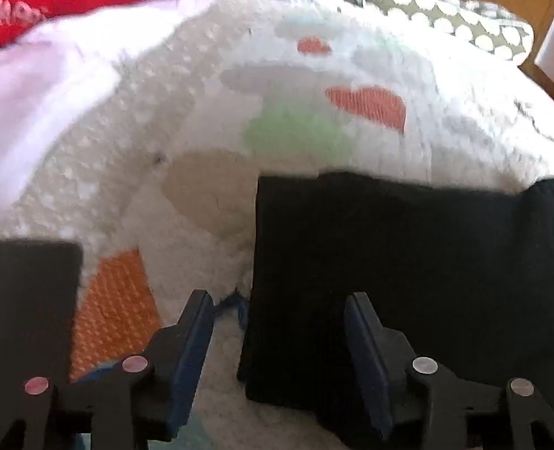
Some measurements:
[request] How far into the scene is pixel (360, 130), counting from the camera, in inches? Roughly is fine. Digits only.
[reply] 12
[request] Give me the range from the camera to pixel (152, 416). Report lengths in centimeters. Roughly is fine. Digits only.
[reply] 6
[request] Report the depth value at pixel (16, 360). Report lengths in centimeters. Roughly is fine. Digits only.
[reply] 14
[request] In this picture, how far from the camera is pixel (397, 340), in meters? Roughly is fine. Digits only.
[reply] 0.09
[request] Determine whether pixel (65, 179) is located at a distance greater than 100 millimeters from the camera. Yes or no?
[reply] Yes
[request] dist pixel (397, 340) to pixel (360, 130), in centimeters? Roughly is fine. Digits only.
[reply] 25
